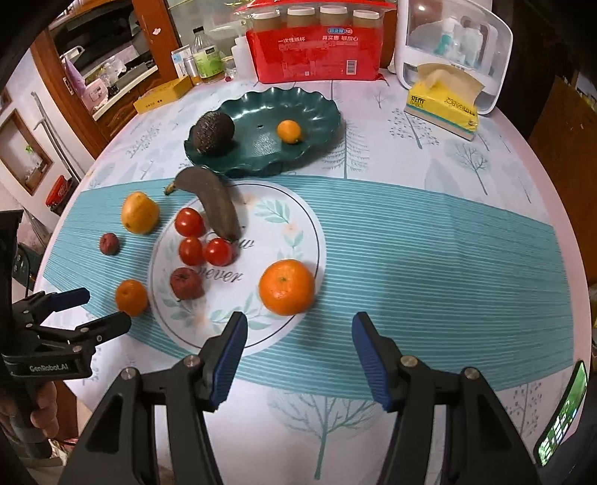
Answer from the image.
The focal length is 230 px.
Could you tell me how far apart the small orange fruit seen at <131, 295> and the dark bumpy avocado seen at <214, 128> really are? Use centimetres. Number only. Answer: 23.2
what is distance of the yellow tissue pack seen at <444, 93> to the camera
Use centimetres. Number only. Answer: 25.8
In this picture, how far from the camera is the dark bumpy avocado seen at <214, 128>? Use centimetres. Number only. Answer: 25.8
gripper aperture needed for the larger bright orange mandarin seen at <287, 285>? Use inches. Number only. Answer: 1.7
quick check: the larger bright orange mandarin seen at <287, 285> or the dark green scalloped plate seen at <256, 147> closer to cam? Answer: larger bright orange mandarin
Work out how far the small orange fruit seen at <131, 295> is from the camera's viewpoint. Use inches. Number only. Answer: 7.2
